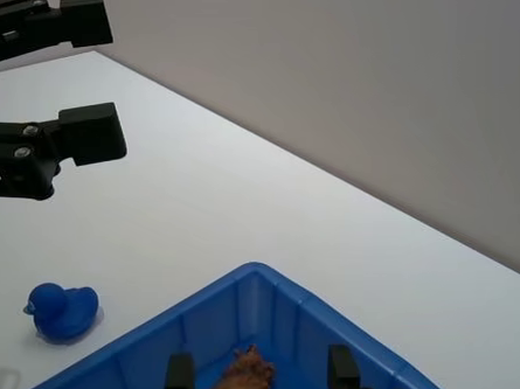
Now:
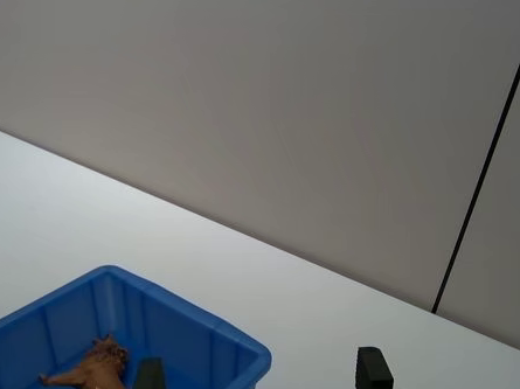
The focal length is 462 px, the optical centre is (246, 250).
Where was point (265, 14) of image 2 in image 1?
out of view
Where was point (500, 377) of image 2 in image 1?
out of view
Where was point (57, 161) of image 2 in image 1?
[188, 107]
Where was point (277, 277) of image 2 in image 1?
[449, 277]
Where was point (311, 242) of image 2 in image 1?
[497, 235]
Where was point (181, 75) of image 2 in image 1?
[348, 8]
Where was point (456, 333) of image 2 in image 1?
out of view
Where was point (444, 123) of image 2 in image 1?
out of view
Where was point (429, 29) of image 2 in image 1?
out of view
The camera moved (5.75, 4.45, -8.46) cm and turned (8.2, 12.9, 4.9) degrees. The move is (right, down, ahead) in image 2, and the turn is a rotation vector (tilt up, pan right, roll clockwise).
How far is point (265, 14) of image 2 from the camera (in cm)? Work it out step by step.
In image 1: out of view, so can't triangulate
Depth by eye ≈ 47.6 cm
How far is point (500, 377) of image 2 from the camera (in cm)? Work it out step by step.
In image 1: out of view, so can't triangulate
Depth by eye ≈ 41.7 cm
